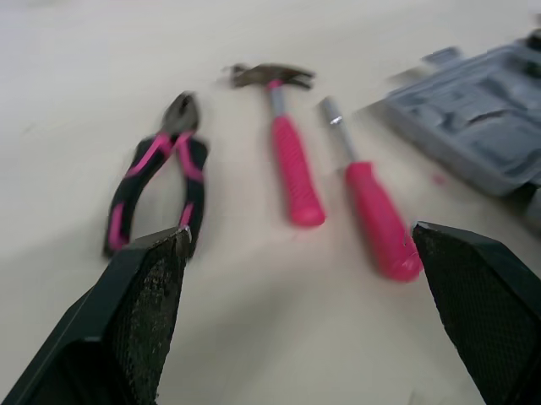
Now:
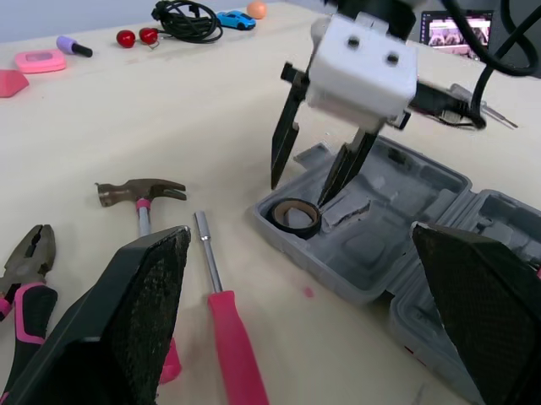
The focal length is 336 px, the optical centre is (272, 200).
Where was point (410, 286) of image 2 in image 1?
out of view
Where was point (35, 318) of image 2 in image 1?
[197, 160]
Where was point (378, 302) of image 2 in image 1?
[515, 197]
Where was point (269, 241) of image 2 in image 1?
[397, 132]
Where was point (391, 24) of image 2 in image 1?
out of view
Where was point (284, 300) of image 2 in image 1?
[416, 182]
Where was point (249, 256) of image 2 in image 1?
[379, 141]
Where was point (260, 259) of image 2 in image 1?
[390, 145]
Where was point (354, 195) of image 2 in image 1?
[488, 99]
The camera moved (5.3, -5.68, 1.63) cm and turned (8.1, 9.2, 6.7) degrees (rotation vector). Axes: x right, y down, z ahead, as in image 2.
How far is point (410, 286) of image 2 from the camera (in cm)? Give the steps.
Same point in image 1: out of view, so can't triangulate
Depth ≈ 22.3 cm
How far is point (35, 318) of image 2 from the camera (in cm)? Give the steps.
Same point in image 1: (197, 160)
Lens distortion: small
With the camera's turn undone = (197, 160) rotated by (-8.1, -9.2, -6.7) degrees = (137, 220)
Parallax in x = 137 - 35 = 102 px
Pixels from centre = 137 - 272 = -135 px
Depth = (focal length × move right - pixels from centre × move ahead) / parallax = (336 × 5.3 - (-135) × 1.63) / 102 = (1780.8 - (-220.05)) / 102 = 2000.85 / 102 = 19.6 cm
